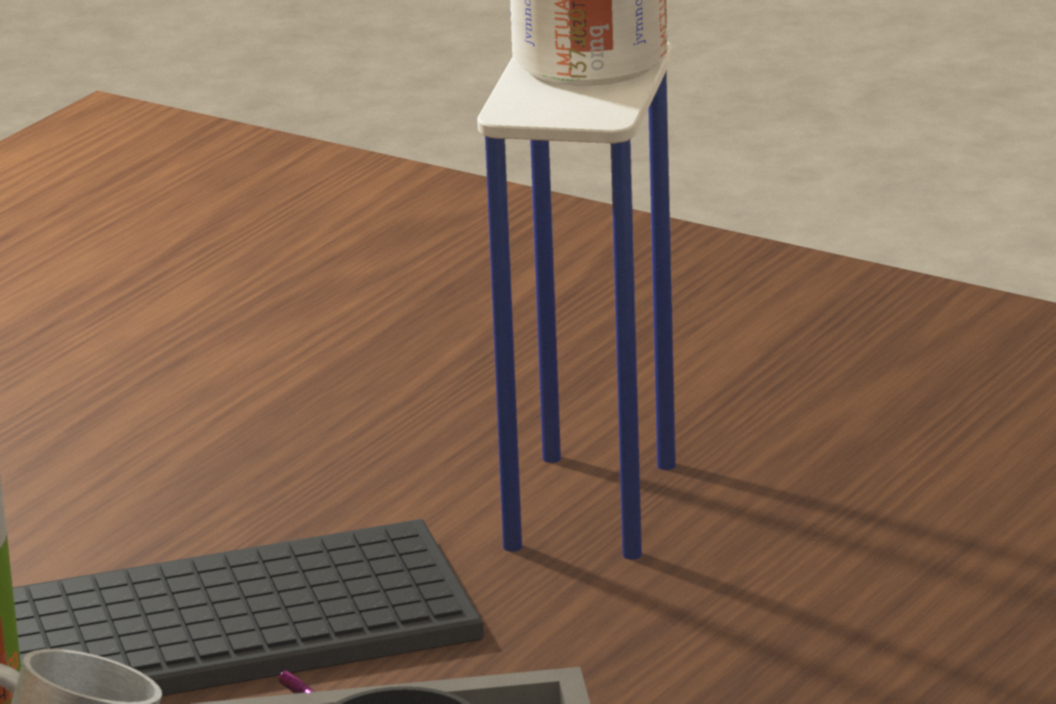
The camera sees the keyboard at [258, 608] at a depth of 7.1ft.
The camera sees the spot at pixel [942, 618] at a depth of 7.1ft.
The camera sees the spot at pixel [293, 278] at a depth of 8.6ft.
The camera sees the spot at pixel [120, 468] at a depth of 7.8ft.
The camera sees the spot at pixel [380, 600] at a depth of 7.2ft.
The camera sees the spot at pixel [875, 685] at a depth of 6.9ft.
